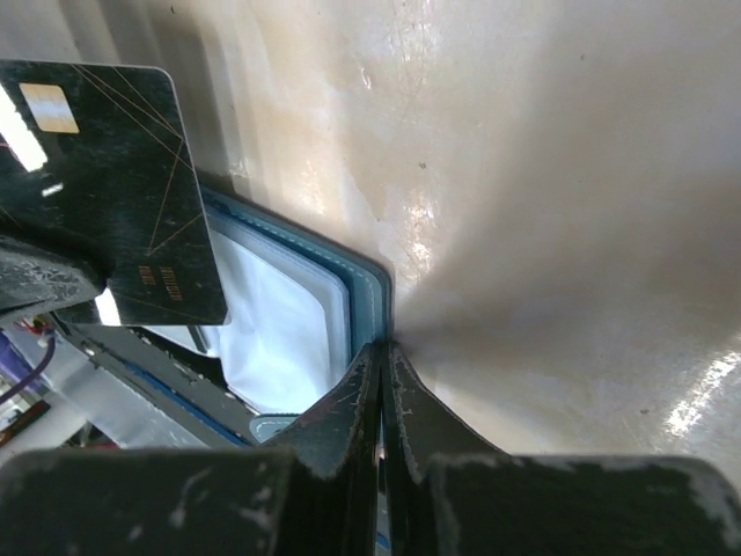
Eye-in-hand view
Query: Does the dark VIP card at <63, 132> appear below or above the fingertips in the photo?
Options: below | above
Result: above
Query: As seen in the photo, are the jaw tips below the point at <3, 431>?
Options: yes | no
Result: no
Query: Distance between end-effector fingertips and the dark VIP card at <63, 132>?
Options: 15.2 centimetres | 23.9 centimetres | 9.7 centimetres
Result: 9.7 centimetres
